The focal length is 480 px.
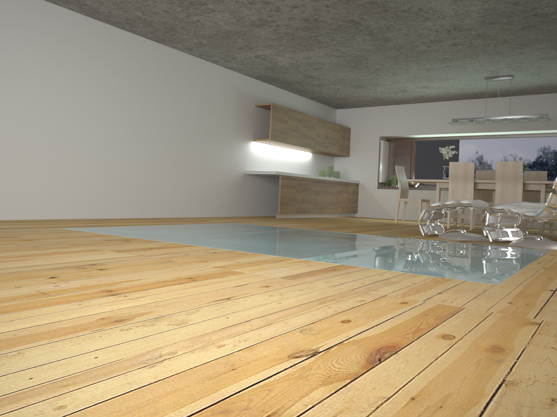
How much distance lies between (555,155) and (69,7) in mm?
8434

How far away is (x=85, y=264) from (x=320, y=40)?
4.87 m

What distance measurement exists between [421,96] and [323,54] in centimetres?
324

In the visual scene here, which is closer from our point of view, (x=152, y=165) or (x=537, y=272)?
(x=537, y=272)

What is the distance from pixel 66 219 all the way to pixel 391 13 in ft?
14.4

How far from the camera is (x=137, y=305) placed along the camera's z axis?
157 cm

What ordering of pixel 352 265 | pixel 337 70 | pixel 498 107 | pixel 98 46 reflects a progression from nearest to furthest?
pixel 352 265
pixel 98 46
pixel 337 70
pixel 498 107

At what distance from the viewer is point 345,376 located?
1.02 m

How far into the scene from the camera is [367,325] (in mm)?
1441

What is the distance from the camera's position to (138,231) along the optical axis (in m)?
4.39

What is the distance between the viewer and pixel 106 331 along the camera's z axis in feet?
4.15

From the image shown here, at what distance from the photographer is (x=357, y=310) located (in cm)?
162

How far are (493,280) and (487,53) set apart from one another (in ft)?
16.7

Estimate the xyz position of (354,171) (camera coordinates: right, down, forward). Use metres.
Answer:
(1.72, -0.51, 10.83)

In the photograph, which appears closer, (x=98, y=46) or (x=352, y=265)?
(x=352, y=265)

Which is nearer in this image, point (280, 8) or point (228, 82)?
point (280, 8)

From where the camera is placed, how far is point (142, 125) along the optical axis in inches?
258

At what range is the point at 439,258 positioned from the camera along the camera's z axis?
3.27 meters

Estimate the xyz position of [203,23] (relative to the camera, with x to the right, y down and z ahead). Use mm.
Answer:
(-920, -2085, 5886)

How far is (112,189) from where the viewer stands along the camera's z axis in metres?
6.19

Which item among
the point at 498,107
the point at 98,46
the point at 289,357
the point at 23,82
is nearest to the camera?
the point at 289,357

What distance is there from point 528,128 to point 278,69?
4.78 metres

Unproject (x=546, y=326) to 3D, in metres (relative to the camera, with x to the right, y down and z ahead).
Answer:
(0.85, 0.42, 1.52)
